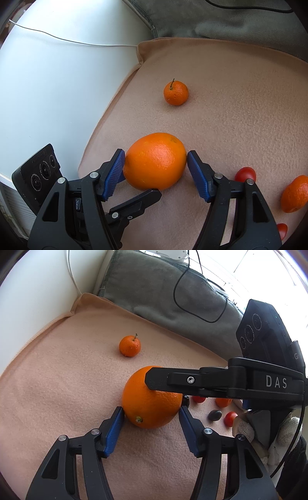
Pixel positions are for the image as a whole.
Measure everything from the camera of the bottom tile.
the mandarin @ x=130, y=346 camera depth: 18.1 cm.
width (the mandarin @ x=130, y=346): 3.7 cm.
